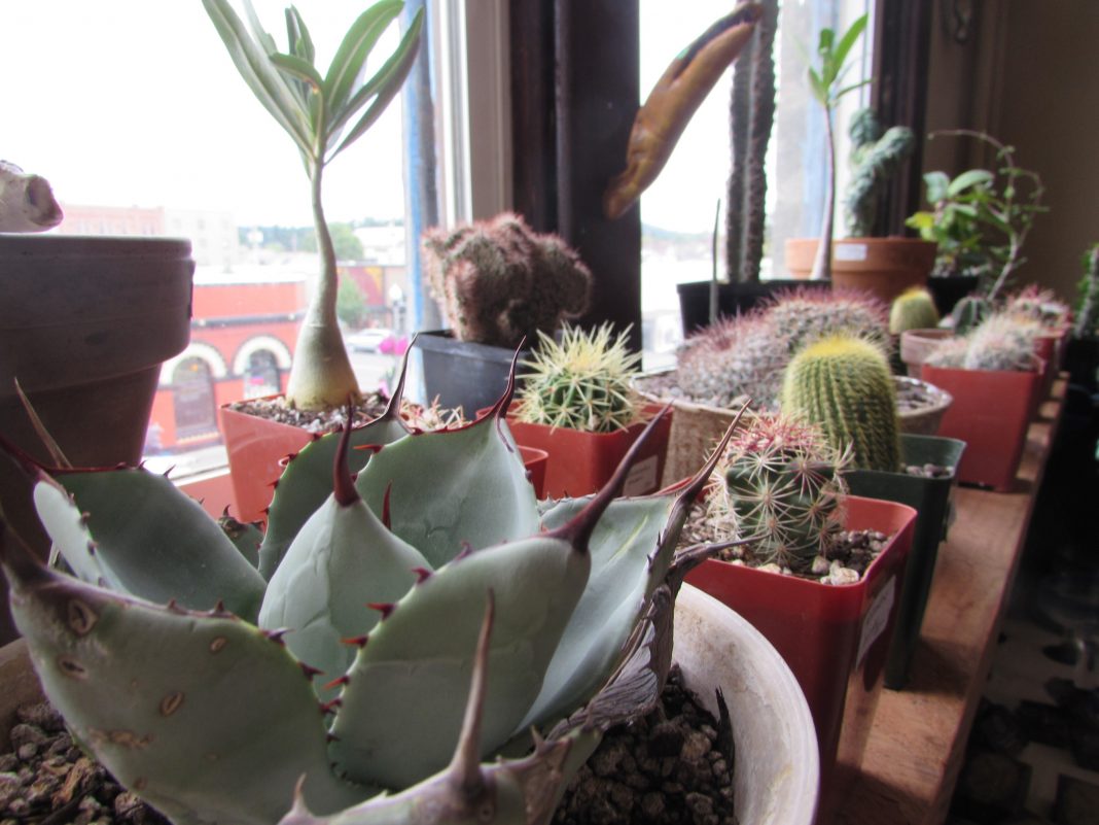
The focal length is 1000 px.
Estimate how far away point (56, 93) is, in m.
0.376
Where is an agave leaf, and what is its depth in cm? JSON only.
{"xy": [440, 660], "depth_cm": 18.2}
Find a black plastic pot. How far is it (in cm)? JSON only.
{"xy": [921, 535], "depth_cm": 34.5}
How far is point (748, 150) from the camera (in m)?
0.704
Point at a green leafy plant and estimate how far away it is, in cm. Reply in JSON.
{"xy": [827, 100], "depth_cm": 82.6}
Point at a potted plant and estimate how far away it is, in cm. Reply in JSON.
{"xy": [878, 461], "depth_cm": 40.0}
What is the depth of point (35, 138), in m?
0.373
